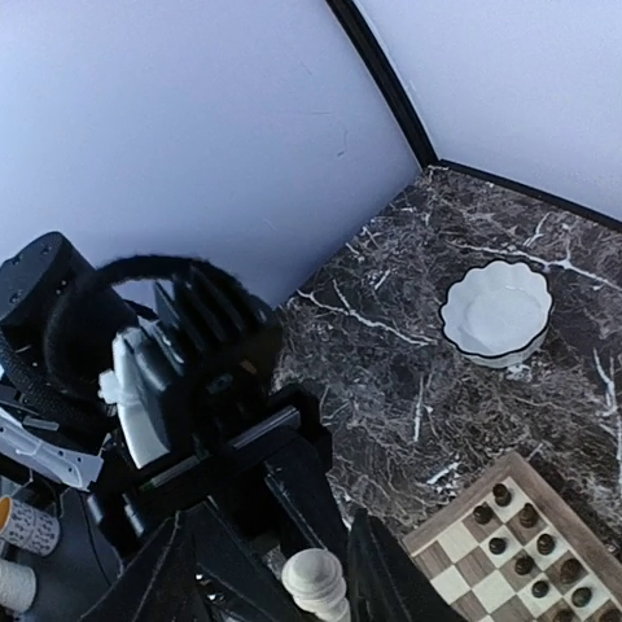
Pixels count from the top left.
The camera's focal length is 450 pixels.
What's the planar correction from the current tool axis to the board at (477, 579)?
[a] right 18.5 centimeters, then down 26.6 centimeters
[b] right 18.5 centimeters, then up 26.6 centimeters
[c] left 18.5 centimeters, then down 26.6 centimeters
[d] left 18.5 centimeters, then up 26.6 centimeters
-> a
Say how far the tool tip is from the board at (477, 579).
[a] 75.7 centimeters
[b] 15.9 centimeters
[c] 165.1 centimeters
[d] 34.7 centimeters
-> d
